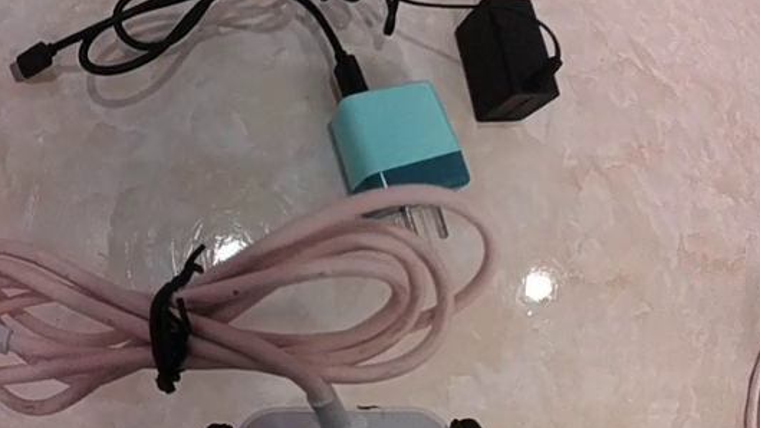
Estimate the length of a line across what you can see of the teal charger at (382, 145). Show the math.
True size ≈ 4.6 cm
Edges: (336, 154), (453, 132)
Size in the image = √((453 - 336)² + (154 - 132)²) = 119 px
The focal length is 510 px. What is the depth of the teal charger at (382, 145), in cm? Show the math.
Depth = focal length × true size / size in the image = 510 × 4.6 / 119 = 19.7 cm
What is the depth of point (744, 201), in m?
0.267
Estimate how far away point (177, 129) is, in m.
0.193
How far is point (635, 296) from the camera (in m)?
0.225
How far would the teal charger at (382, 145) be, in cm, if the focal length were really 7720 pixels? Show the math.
Depth = focal length × true size / size in the image = 7720 × 4.6 / 119 = 298.4 cm
